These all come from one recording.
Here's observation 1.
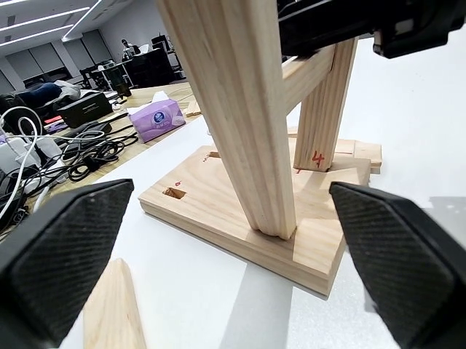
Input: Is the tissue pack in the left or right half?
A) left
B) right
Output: A
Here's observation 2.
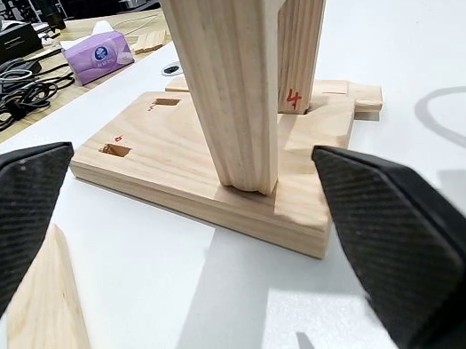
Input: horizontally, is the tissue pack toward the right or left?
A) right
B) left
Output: B
